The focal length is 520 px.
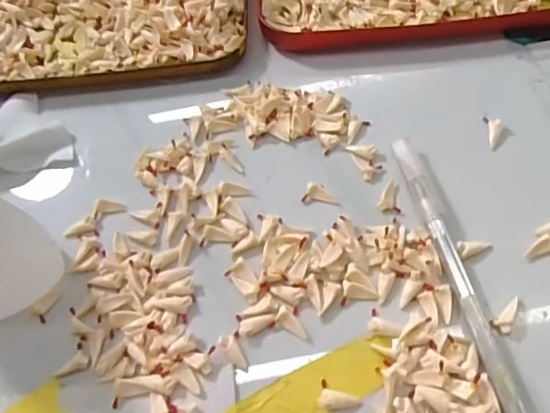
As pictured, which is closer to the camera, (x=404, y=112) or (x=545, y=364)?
(x=545, y=364)

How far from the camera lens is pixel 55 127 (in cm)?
27.6

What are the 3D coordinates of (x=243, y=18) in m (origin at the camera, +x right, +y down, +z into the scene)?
(-0.019, -0.112, 0.302)

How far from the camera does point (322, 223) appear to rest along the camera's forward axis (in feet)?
0.80

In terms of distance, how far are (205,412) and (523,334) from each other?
12.9cm

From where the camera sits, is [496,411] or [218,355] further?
[218,355]

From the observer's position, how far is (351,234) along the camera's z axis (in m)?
0.24

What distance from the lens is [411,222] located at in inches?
9.39

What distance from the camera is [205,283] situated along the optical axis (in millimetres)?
237

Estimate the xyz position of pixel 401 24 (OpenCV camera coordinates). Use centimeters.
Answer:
(7.3, -10.5, 29.0)

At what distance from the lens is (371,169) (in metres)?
0.25

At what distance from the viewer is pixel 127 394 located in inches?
8.46

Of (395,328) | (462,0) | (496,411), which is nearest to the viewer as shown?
(496,411)

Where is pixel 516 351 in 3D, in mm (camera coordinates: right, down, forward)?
(96, 57, 211)

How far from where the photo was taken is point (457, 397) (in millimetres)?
202

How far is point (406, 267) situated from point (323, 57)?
0.433 feet

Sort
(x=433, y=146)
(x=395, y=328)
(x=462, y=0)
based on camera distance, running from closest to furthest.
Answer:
1. (x=395, y=328)
2. (x=433, y=146)
3. (x=462, y=0)

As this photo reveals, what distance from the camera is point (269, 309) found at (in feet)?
0.74

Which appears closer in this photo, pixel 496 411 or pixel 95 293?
pixel 496 411

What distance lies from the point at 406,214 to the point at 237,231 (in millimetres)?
78

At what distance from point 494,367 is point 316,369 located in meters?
0.07

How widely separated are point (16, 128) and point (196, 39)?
10.7 centimetres

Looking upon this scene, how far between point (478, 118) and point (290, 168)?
0.328 feet
